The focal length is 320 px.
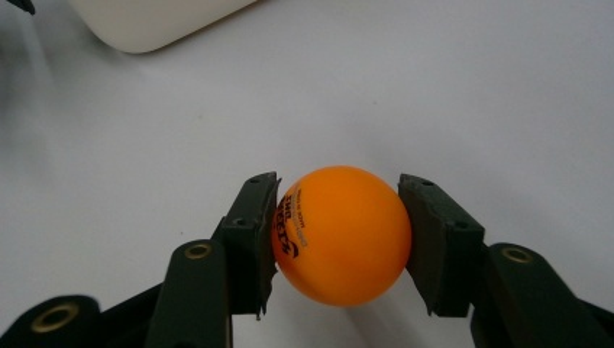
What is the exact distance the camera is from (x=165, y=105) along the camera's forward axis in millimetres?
200

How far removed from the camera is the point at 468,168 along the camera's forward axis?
15.5 cm

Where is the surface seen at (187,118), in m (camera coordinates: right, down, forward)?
(-0.073, -0.034, 0.193)

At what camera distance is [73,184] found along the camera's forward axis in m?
0.18

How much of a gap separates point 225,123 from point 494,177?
0.15 metres

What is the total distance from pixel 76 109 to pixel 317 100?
0.527ft

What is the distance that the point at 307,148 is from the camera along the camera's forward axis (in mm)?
172

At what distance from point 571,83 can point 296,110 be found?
155mm

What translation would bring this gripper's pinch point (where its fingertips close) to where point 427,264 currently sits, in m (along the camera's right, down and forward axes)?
(0.021, 0.015, -0.036)

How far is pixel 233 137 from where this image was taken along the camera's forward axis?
0.18 meters

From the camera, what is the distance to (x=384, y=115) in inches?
7.00

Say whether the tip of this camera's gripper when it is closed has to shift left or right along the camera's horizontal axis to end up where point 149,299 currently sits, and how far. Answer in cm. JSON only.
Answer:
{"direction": "left", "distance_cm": 4.1}

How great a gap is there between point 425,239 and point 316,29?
0.19 m

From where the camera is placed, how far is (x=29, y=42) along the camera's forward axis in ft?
0.82

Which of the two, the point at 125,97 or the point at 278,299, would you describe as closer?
the point at 278,299

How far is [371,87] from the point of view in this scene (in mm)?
189

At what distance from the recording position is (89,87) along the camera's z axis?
217mm

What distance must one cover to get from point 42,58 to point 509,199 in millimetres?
325

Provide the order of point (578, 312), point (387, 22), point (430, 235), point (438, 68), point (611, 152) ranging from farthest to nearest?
point (387, 22)
point (438, 68)
point (611, 152)
point (430, 235)
point (578, 312)

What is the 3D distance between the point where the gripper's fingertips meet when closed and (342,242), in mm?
49

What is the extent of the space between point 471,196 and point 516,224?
21mm

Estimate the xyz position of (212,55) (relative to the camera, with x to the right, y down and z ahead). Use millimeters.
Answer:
(-66, -83, 220)

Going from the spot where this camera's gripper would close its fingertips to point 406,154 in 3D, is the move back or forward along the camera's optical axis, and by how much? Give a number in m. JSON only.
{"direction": "forward", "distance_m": 0.051}

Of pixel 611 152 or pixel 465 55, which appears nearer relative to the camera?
pixel 611 152

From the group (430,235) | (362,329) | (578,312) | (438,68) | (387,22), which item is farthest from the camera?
(387,22)

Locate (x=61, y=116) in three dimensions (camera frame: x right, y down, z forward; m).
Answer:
(-0.161, -0.037, 0.205)
